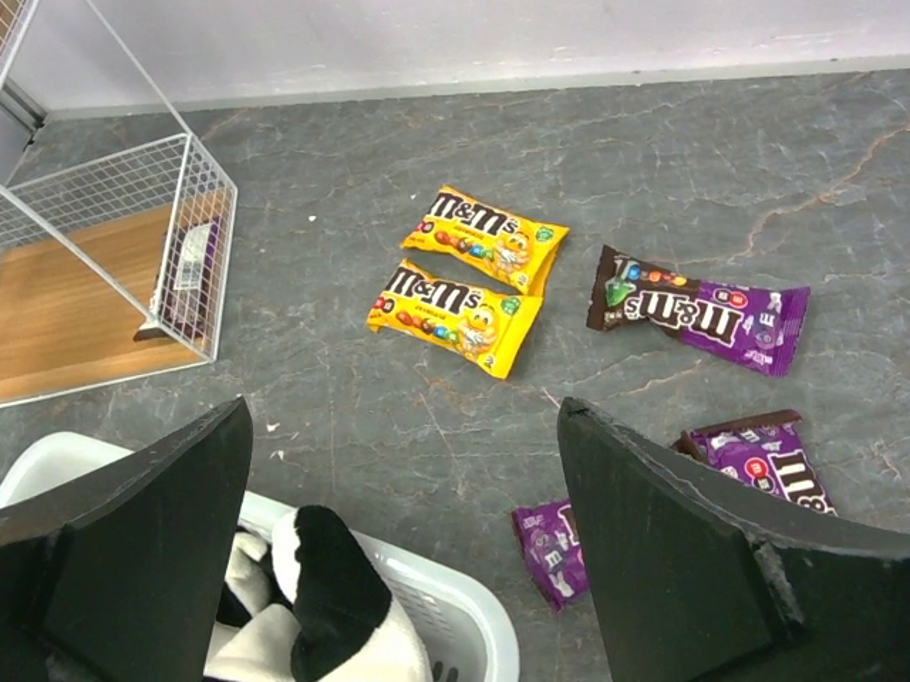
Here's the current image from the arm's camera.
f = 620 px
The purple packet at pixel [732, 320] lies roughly 0.313 m from the fingertips.
